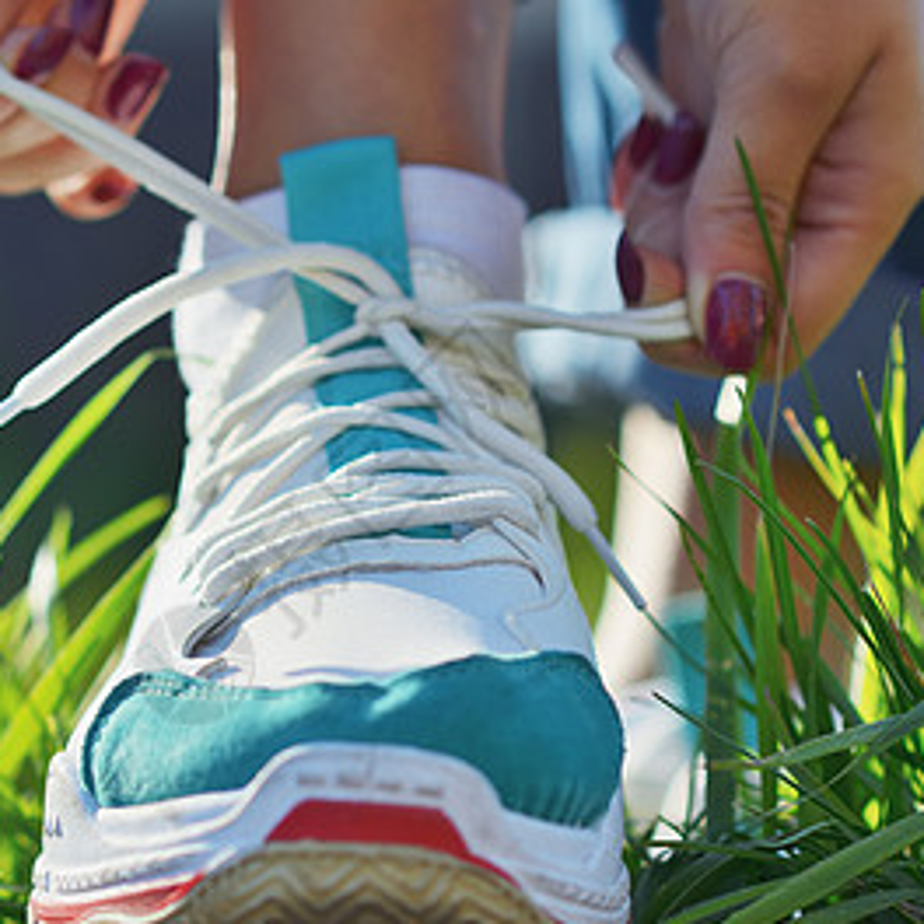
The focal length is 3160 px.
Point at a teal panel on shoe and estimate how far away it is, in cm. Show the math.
Pixel: (418, 712)
Opposite edges: (89, 733), (621, 733)
Size in pixels = 621 − 89 = 532 px
Physical size ≈ 9.4 cm
Depth = focal length × physical size ÷ size in pixels = 3160 × 9.4 ÷ 532 = 55.8 cm
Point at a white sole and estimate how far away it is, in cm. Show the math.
Pixel: (330, 887)
Opposite edges: (36, 880), (624, 887)
Size in pixels = √((624 − 36)² + (887 − 880)²) = 588 px
Physical size ≈ 10.0 cm
Depth = focal length × physical size ÷ size in pixels = 3160 × 10.0 ÷ 588 = 53.7 cm
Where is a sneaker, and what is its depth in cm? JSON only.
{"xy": [337, 614], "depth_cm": 59.7}
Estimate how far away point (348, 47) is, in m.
0.721
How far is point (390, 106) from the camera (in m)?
0.720
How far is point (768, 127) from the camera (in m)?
0.681
